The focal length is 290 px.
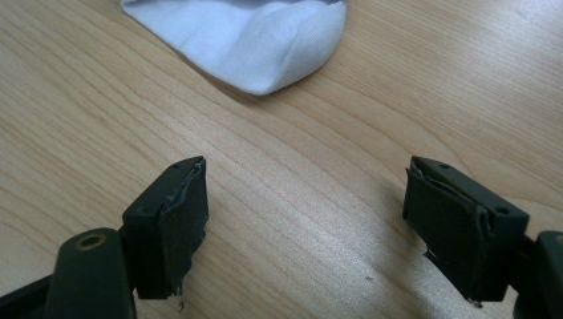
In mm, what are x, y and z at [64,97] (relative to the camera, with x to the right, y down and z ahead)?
(-98, -29, 130)

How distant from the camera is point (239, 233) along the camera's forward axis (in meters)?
0.103

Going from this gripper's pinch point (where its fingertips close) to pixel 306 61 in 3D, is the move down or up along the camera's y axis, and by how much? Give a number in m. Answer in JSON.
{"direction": "up", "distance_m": 0.049}

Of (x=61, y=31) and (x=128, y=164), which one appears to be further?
(x=61, y=31)

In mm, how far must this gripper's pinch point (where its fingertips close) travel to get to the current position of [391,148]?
39

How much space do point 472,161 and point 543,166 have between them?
28 mm

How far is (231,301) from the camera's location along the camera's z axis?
93 mm

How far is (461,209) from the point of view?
2.62 inches

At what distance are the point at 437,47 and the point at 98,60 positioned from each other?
0.547 ft

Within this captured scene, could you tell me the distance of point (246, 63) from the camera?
12.3 cm

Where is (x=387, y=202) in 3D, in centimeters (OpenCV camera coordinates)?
(4.0, 1.6, 10.7)

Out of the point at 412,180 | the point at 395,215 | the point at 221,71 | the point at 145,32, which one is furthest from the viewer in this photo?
the point at 145,32

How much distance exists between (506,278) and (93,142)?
0.144m

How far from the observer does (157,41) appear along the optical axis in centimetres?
14.5

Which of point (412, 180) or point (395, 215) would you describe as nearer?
point (412, 180)

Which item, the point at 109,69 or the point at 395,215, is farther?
the point at 109,69

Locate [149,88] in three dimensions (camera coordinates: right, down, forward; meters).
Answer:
(-0.060, -0.033, 0.132)

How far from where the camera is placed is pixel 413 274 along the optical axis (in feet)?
0.316

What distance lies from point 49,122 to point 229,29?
9.0cm

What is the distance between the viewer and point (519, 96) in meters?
0.128

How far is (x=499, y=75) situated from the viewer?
0.133 meters

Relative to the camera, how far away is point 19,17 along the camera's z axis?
0.154 metres

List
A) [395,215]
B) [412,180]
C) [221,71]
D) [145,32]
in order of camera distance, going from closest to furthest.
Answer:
[412,180] < [395,215] < [221,71] < [145,32]

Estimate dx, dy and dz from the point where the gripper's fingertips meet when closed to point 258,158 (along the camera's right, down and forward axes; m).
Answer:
(-0.018, -0.009, 0.003)

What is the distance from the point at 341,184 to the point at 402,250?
3.1 centimetres

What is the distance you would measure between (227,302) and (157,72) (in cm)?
10.6

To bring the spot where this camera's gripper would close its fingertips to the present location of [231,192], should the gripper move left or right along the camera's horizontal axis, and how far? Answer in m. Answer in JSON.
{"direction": "left", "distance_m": 0.028}
